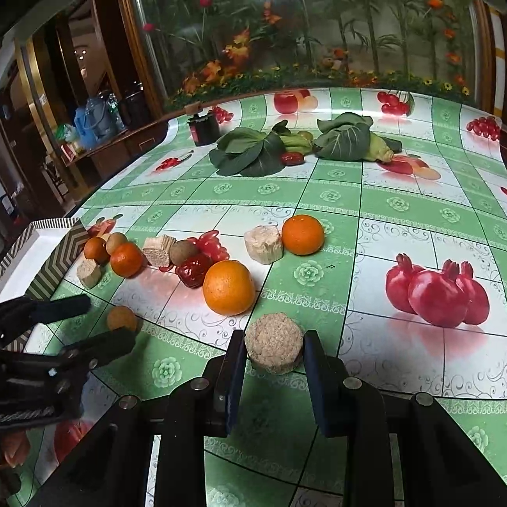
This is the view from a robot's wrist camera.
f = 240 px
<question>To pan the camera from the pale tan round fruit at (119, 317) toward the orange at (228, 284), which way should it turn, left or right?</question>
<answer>Right</answer>
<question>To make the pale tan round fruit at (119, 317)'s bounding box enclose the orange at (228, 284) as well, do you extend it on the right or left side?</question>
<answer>Right</answer>
